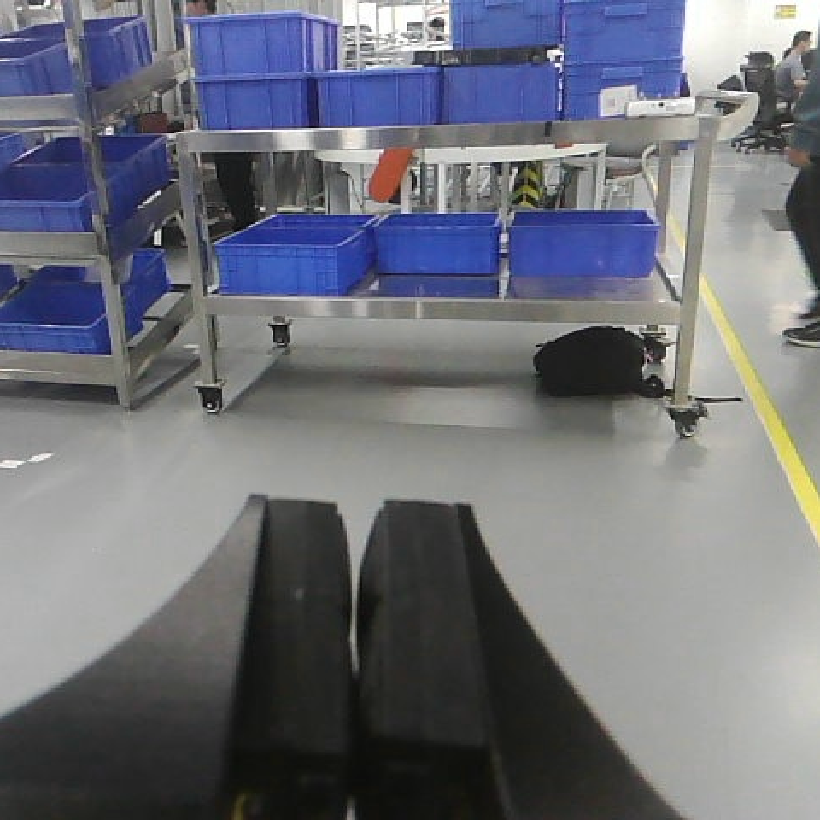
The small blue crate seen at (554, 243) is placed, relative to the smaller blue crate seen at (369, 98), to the right in this shot.
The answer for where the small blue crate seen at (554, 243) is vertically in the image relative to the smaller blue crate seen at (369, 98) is down.
